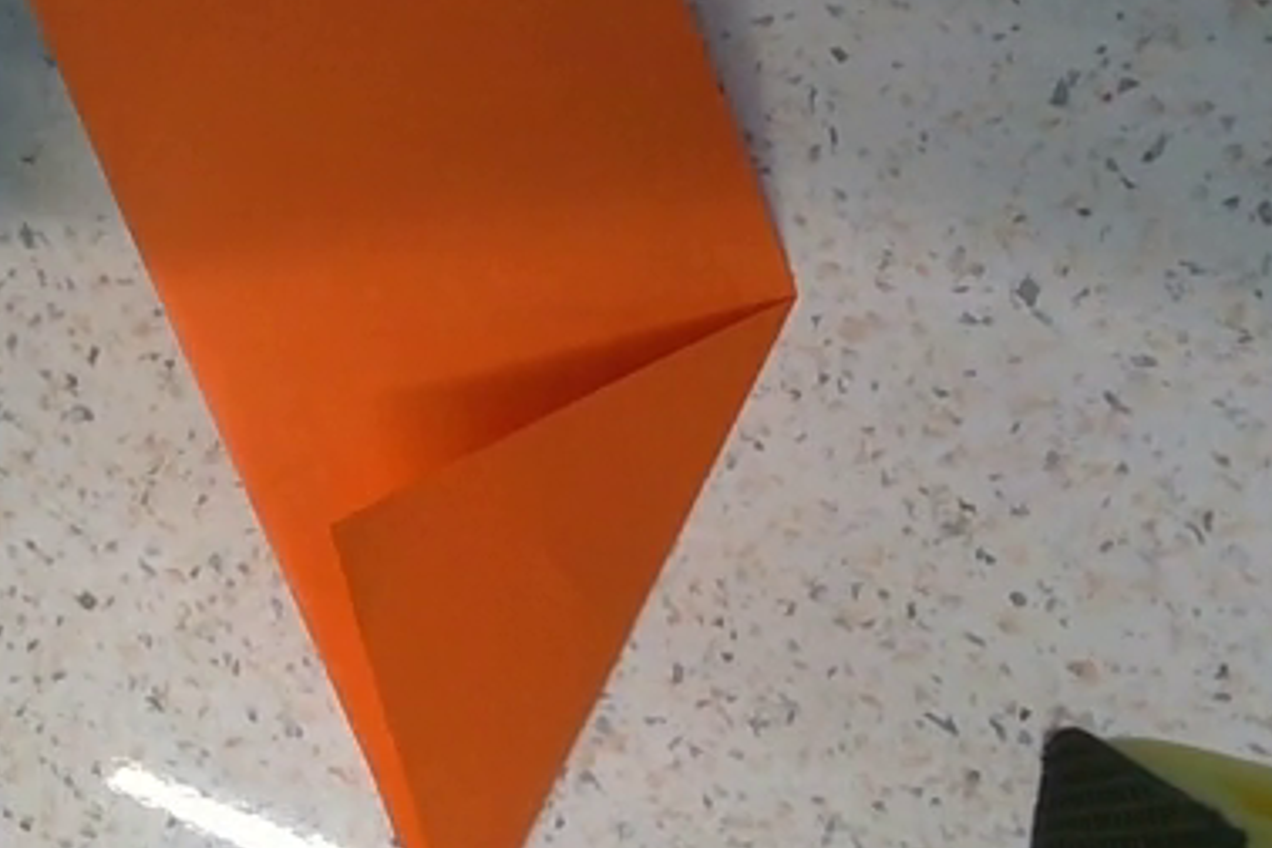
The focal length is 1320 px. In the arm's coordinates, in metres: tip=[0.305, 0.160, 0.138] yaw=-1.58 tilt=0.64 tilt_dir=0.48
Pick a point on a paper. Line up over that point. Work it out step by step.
Paper: pixel (412, 254)
Spot straight below the gripper: (772, 603)
Error right in the picture ≈ -0.051 m
Error up in the picture ≈ 0.057 m
Picture right, in the arm's axes = (cos(yaw), sin(yaw)) = (cos(-1.58), sin(-1.58)) = (-0.009, -1.000)
Picture up, in the arm's axes = (-sin(yaw), cos(yaw)) = (1.000, -0.009)
Move = error right · picture right + error up · picture up = -0.051 · (-0.009, -1.000) + 0.057 · (1.000, -0.009) = (0.057, 0.050) m
New position = tip + move = (0.305, 0.160) + (0.057, 0.050) = (0.362, 0.210) m
Length of the move = √(0.057² + 0.050²) = 0.076 m
Already lined up (within 0.02 m)? 0.076 ≥ 0.02, so no
